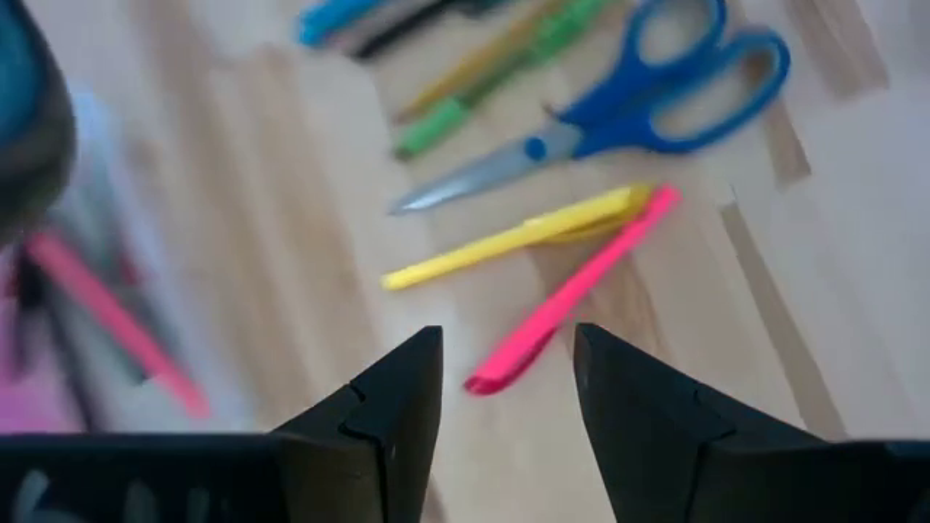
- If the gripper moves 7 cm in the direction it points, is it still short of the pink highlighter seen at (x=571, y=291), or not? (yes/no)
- Yes.
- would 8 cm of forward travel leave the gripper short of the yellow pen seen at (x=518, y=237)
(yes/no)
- Yes.
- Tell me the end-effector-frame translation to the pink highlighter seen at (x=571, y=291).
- It's 3.9 cm to the right, 3.3 cm down and 11.3 cm forward in the gripper's frame.
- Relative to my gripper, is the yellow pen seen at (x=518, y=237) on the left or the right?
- Hmm, right.
